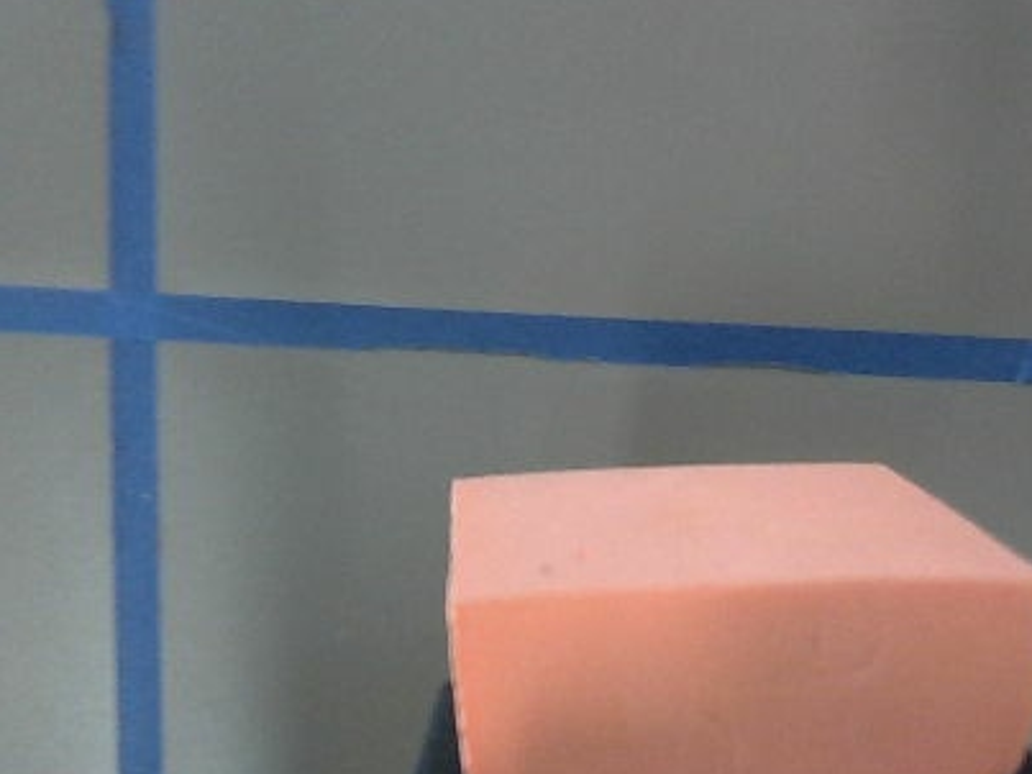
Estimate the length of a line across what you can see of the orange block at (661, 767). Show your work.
Physical span ≈ 5.8 cm
Opposite edges: (464, 767), (1015, 767)
Span in pixels = 1015 - 464 = 551 px
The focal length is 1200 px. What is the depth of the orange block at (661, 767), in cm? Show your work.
Distance = focal length × physical span / span in pixels = 1200 × 5.8 / 551 = 12.6 cm
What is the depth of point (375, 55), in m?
0.255
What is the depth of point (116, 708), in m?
0.265
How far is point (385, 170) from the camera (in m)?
0.257
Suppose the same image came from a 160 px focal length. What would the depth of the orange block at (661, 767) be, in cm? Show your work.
Distance = focal length × physical span / span in pixels = 160 × 5.8 / 551 = 1.7 cm
